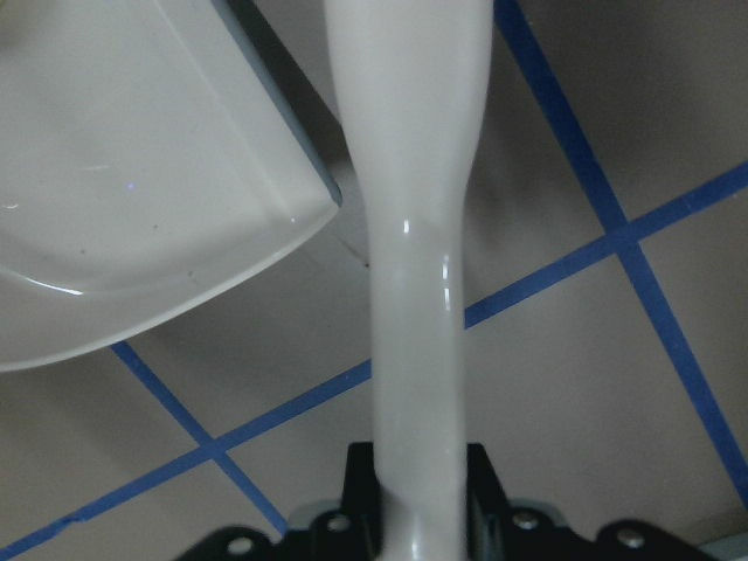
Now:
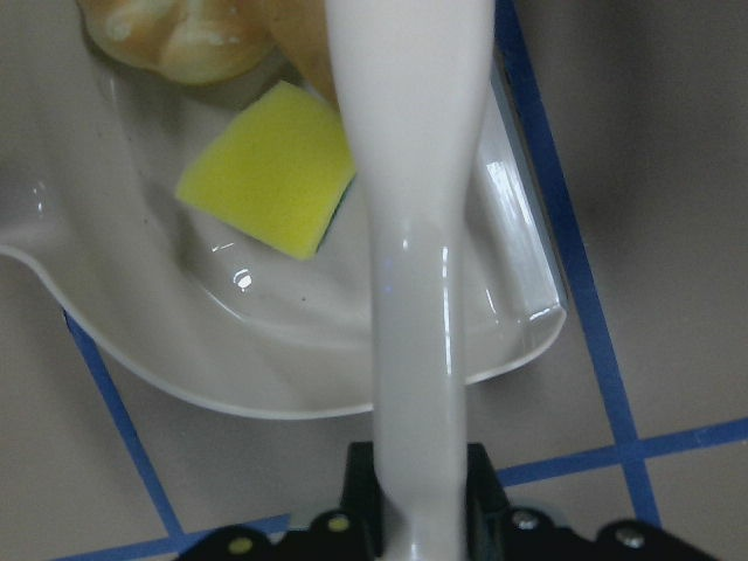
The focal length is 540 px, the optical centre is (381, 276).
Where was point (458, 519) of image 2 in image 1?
moved
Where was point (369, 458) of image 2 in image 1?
on the gripper
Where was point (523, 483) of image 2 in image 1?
[523, 299]
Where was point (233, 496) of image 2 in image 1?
[247, 390]
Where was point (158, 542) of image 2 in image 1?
[190, 455]
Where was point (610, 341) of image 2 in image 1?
[578, 126]
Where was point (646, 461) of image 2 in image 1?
[640, 242]
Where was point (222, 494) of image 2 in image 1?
[237, 392]
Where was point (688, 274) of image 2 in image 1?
[644, 27]
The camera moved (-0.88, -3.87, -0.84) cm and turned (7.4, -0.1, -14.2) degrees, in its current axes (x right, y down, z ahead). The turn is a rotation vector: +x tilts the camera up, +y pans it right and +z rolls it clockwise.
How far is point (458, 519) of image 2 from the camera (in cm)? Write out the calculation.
In image 1: it moved, so can't triangulate
Estimated depth ~ 13.4 cm
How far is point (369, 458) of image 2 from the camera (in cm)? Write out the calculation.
In image 1: it moves with the camera, so can't triangulate
Estimated depth ~ 14.5 cm
